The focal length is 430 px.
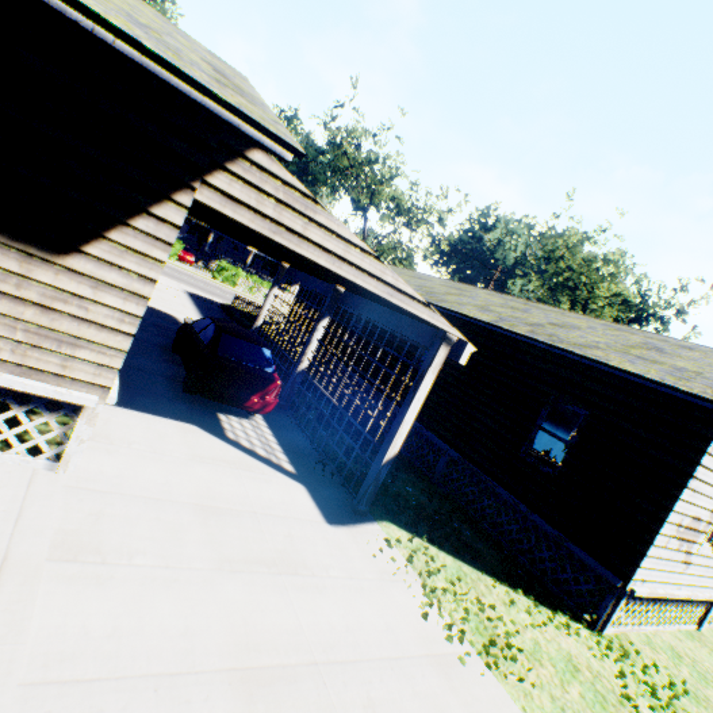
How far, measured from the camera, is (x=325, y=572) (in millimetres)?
5838

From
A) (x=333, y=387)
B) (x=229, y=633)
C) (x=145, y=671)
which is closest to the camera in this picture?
(x=145, y=671)

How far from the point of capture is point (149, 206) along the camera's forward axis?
488 cm

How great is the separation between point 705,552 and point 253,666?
9541 mm

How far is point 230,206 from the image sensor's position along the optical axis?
5.24 m

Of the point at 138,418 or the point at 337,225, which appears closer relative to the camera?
the point at 337,225

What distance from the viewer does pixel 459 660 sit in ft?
17.6

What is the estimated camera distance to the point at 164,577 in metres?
4.54

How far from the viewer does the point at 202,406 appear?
9.50 meters

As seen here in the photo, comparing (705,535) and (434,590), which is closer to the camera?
(434,590)

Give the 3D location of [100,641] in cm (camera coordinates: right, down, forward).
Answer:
(-211, 235, 359)

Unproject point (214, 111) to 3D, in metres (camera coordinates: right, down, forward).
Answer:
(-1.24, -2.14, 3.81)

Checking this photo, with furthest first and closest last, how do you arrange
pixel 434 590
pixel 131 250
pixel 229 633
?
pixel 434 590
pixel 131 250
pixel 229 633

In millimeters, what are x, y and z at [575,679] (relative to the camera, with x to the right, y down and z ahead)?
(3132, 4621, 6113)

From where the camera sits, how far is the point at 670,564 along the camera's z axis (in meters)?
8.18

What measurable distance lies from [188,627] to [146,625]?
377mm

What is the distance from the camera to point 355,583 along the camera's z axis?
591cm

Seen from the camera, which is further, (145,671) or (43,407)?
(43,407)

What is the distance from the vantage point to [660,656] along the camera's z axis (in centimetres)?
806

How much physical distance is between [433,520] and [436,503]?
1.16 metres

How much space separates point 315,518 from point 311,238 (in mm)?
4433

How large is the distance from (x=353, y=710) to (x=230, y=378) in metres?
6.54

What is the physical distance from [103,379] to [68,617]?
2.54 meters
